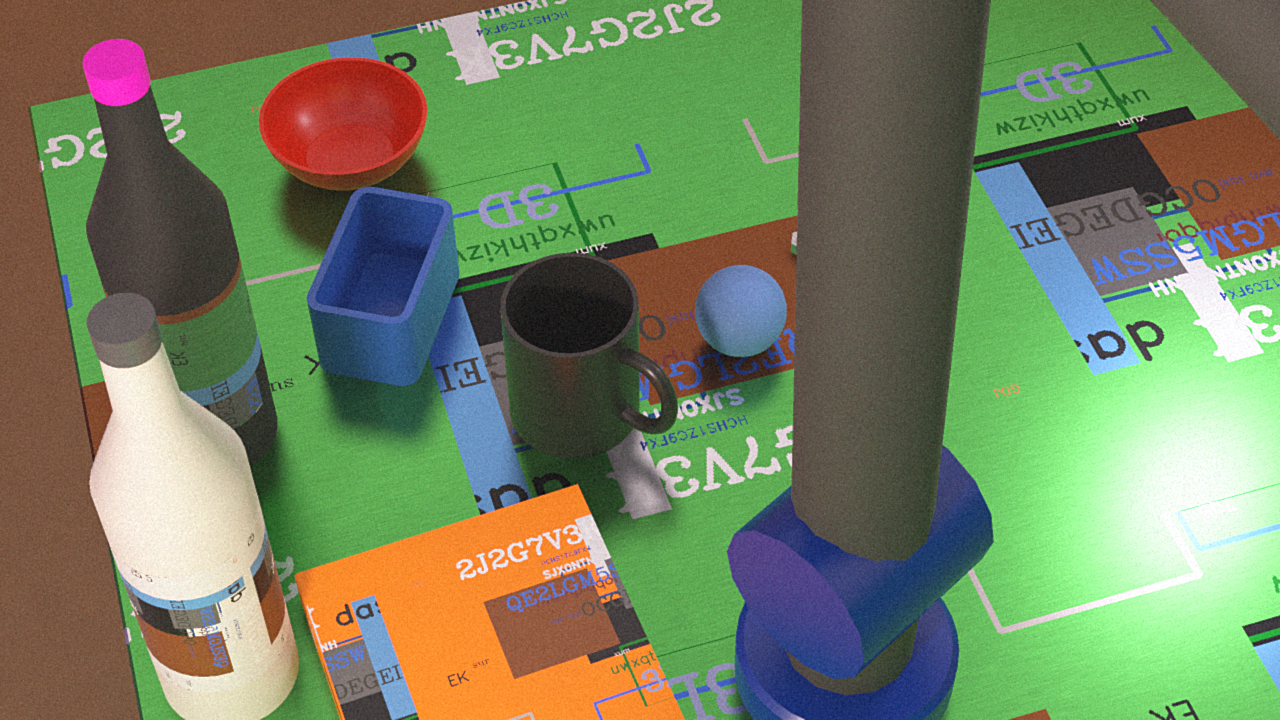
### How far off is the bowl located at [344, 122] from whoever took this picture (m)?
about 1.406 m

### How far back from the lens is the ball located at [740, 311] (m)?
about 1.237 m

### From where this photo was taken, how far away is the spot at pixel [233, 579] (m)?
about 1.020 m

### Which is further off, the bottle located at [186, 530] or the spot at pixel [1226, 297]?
the spot at pixel [1226, 297]

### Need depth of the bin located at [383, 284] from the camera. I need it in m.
about 1.315 m

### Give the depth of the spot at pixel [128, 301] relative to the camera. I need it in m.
about 0.913 m

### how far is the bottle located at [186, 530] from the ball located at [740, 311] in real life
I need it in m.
about 0.398 m

